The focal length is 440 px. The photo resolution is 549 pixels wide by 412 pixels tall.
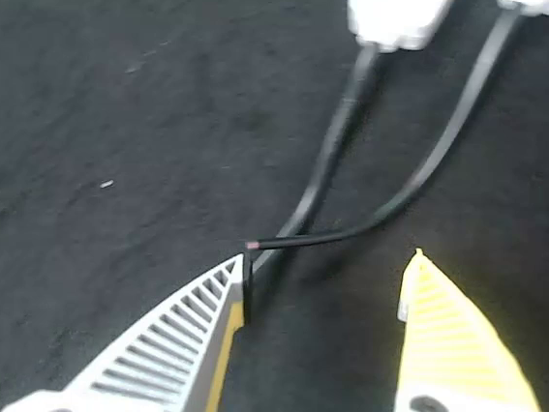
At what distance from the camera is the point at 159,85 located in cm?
18.0

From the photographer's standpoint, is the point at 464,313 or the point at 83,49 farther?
the point at 83,49

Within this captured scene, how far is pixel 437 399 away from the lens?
75mm

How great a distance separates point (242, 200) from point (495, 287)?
89 millimetres

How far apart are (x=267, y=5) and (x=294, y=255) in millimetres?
103

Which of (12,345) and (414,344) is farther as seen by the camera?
(12,345)

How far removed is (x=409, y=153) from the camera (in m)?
0.16

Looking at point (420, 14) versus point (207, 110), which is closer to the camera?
point (420, 14)

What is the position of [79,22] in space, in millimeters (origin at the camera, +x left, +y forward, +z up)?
(87, 195, 82)

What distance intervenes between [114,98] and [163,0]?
4.8 centimetres

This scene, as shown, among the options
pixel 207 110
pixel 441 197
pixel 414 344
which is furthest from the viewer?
pixel 207 110

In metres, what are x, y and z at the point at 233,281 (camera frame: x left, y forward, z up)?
(0.010, 0.112, -0.019)

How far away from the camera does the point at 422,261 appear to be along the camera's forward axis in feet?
0.41

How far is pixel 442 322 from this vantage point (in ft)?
0.33

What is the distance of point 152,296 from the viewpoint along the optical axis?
0.16m

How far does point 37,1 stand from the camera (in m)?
0.20

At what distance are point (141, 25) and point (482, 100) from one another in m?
0.14

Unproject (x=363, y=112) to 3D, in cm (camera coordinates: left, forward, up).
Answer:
(-3.3, 16.2, 3.4)

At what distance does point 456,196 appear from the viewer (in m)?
0.15

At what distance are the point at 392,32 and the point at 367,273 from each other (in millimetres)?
84

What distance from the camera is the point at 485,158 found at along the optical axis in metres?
0.15

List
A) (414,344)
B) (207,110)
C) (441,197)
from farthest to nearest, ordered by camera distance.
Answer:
1. (207,110)
2. (441,197)
3. (414,344)

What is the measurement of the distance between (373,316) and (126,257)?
9.2cm
